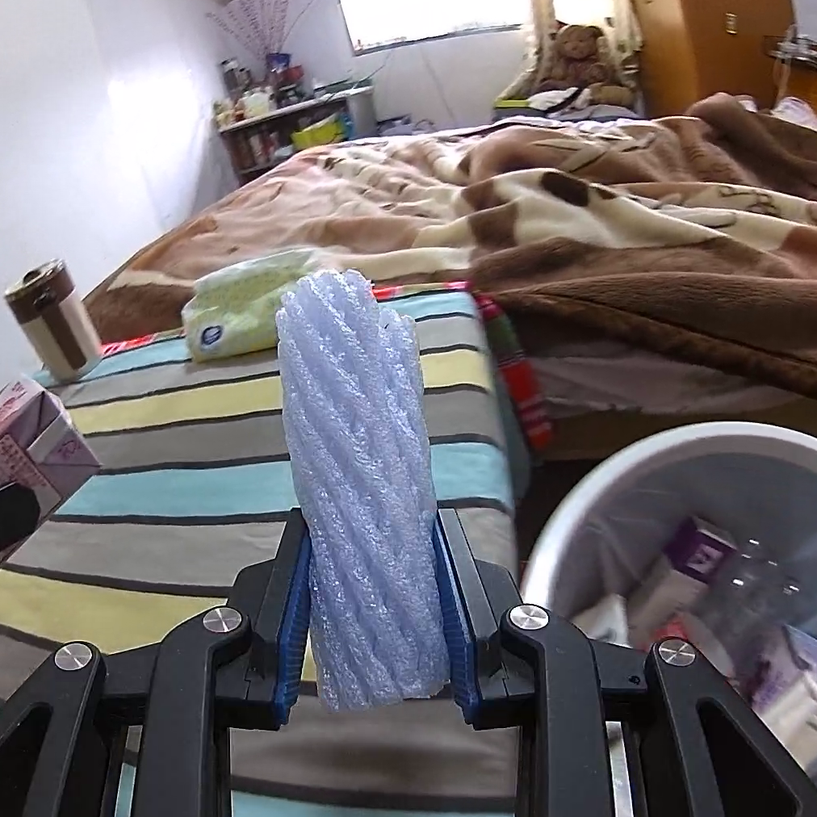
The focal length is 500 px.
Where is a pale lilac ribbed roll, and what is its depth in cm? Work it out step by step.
Position in the image: (348, 357)
Edges: (297, 495), (431, 480)
Size in pixels = √((431 - 297)² + (495 - 480)²) = 135 px
Actual size ≈ 3.0 cm
Depth = focal length · actual size / size in pixels = 500 · 3.0 / 135 = 11.1 cm
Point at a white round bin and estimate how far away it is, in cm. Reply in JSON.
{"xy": [734, 488], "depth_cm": 23.3}
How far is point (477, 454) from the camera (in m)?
0.281
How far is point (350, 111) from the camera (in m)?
2.038
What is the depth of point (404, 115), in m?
2.333
